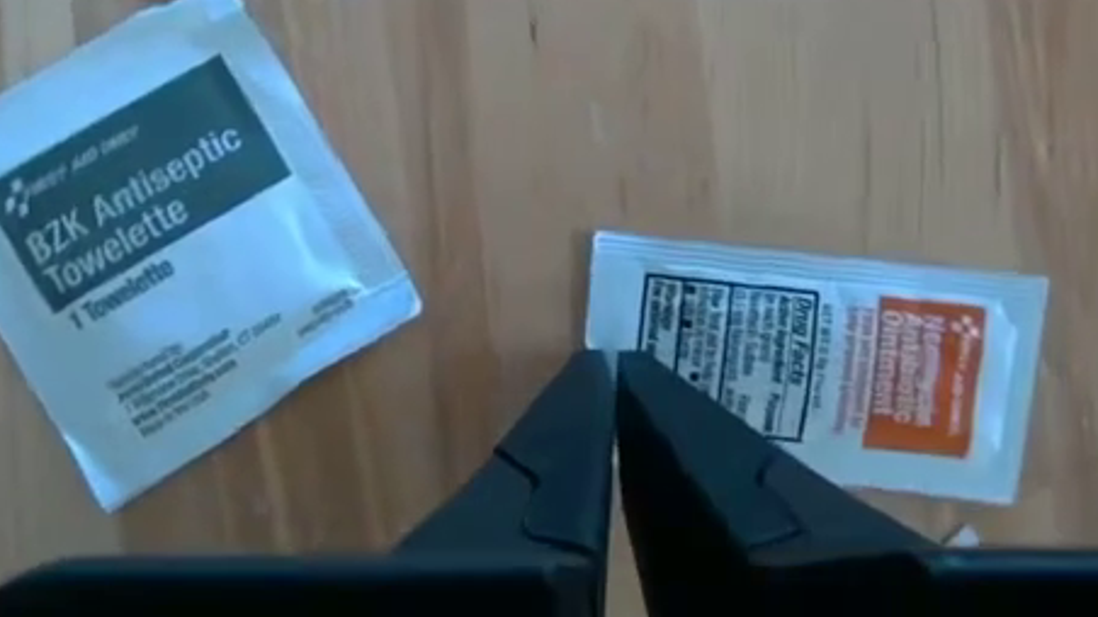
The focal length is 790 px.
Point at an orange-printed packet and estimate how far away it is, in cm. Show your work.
Location: (851, 365)
Opposite edges: (585, 342), (1032, 392)
Size in pixels = √((1032 − 585)² + (392 − 342)²) = 450 px
True size ≈ 6.9 cm
Distance = focal length × true size / size in pixels = 790 × 6.9 / 450 = 12.1 cm
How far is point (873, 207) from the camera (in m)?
0.12
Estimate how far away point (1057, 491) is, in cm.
12.0
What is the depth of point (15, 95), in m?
0.10
